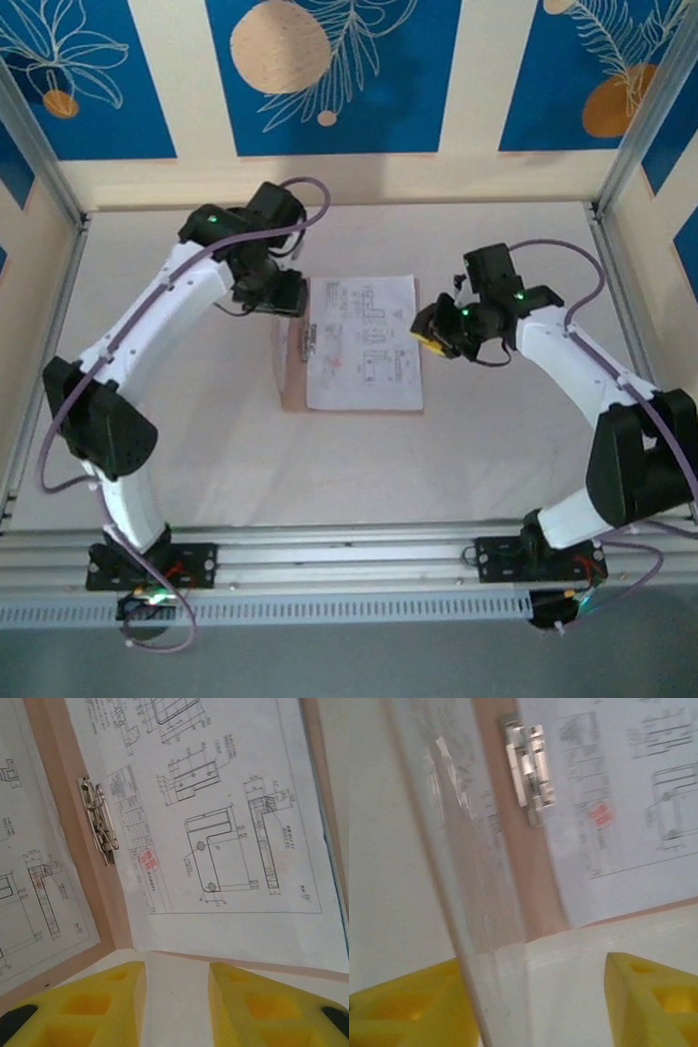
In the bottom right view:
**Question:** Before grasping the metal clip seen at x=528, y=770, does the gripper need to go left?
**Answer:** Yep.

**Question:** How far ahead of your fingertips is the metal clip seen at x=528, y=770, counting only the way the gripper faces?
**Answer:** 21.6 centimetres.

